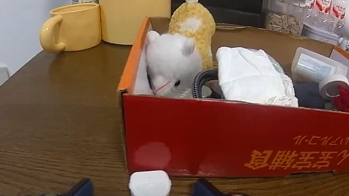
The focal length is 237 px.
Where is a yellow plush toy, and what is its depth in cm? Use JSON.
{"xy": [192, 25], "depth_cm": 24.6}
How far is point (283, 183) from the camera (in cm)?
16.4
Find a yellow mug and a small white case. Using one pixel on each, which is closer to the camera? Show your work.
Yellow mug: at (73, 27), depth ≈ 37.7 cm
Small white case: at (150, 188), depth ≈ 15.3 cm
Compare the depths: 15.3 < 37.7
Closer to the camera: small white case
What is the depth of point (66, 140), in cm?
21.1
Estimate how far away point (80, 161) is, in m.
0.190
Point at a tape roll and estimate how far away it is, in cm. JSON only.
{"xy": [334, 83], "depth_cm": 19.2}
